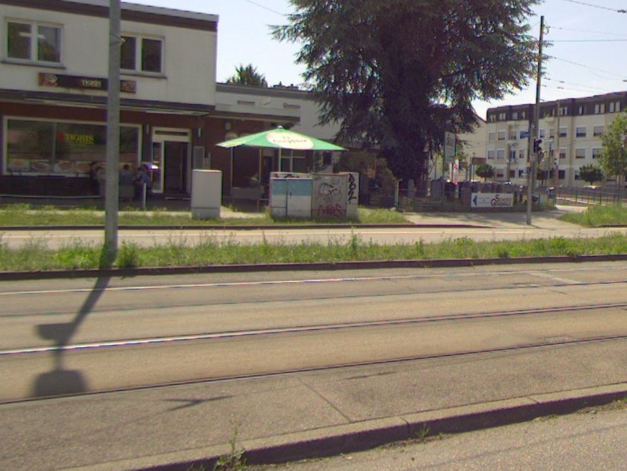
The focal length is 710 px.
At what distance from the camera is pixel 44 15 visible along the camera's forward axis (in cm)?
2603

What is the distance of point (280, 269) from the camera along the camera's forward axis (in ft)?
35.1

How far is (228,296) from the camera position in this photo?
28.8ft

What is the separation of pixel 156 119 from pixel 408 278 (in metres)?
21.1

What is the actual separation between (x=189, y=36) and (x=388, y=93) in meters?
13.6

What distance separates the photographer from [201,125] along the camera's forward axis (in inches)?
1223

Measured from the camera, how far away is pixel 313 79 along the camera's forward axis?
37.1 meters

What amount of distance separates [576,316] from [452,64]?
29.6 meters

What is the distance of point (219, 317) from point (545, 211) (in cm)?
2404

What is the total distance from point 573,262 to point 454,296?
4.73 m

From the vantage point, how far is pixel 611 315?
7580mm

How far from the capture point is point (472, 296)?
8564 millimetres

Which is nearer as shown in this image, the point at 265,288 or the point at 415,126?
the point at 265,288

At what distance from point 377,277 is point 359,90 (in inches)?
1211

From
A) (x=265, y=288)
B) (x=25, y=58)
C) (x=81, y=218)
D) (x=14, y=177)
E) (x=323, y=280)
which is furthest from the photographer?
(x=14, y=177)

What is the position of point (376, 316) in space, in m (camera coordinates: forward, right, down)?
(7.62, 0.68, 0.82)

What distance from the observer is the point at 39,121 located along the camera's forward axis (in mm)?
32692

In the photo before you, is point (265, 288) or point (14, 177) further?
point (14, 177)

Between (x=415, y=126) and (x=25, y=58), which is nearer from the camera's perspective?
(x=25, y=58)

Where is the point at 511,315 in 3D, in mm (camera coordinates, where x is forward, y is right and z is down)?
(7584, 2153, 853)

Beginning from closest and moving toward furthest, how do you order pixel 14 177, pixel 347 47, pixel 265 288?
pixel 265 288 → pixel 14 177 → pixel 347 47

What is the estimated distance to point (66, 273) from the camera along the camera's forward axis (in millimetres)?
10170

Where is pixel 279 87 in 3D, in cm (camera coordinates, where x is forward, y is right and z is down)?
(5107, -225, -997)
